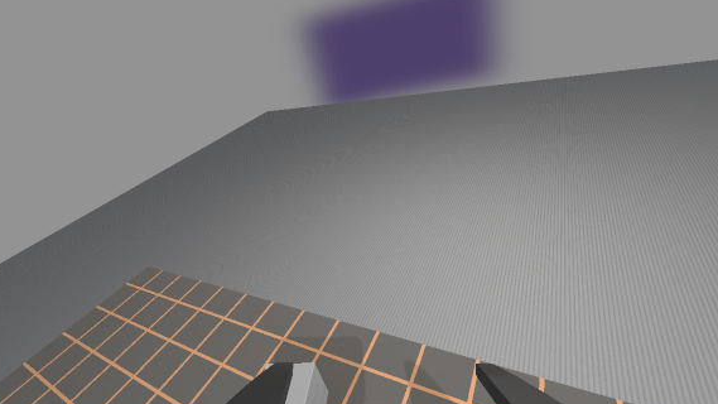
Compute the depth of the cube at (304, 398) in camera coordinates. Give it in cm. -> Around 30.9cm.
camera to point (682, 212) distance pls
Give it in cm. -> Around 173.6cm.
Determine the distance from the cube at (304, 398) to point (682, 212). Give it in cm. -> Around 218.9cm.
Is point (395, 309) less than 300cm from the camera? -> Yes.
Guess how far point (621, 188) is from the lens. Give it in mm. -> Around 1994mm.
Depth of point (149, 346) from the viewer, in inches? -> Around 18.9in.
